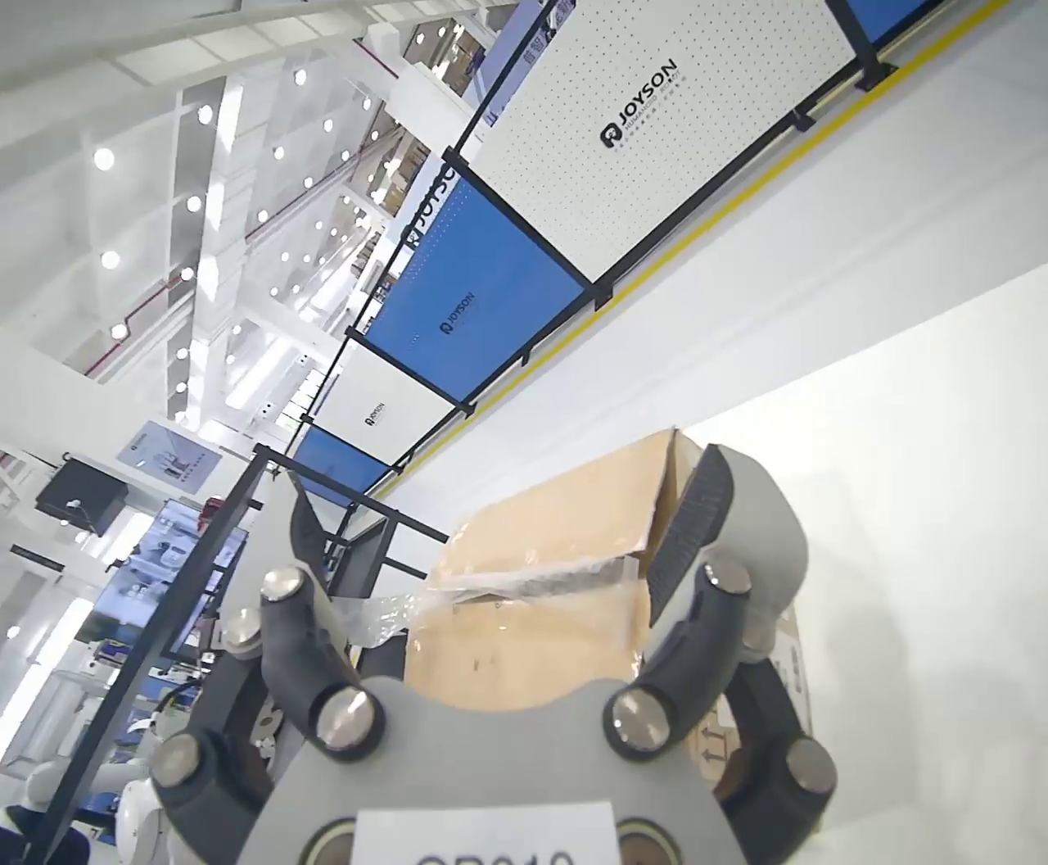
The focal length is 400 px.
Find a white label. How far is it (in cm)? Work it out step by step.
Position in the image: (544, 833)
Edge pixels: (355, 833), (616, 833)
Span in the image = 616 − 355 = 261 px
Physical span ≈ 3.2 cm
Distance from the camera = focal length × physical span ÷ span in the image = 400 × 3.2 ÷ 261 = 4.9 cm
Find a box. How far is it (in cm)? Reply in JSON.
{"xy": [489, 653], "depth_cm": 31.4}
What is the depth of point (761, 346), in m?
1.32
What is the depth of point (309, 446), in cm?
406.2
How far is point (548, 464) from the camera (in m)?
2.02
